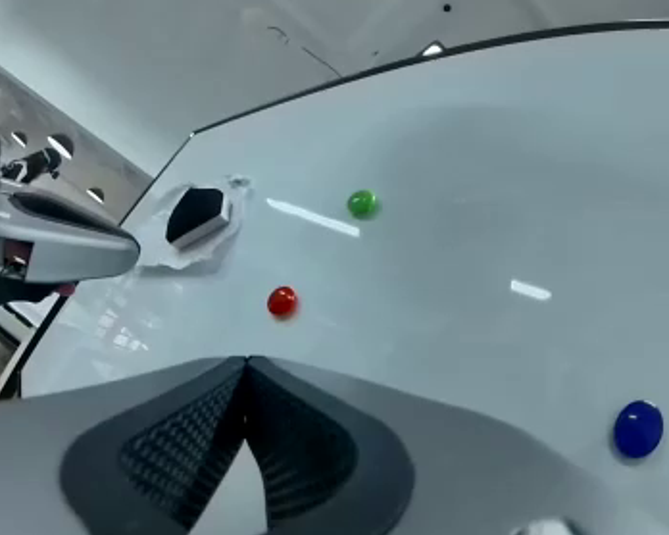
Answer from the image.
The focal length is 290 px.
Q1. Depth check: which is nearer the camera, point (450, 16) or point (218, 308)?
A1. Point (218, 308)

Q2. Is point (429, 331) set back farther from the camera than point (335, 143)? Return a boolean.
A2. False

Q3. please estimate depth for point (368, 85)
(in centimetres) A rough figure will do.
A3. 43cm

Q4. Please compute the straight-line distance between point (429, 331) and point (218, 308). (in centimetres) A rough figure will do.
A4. 22cm

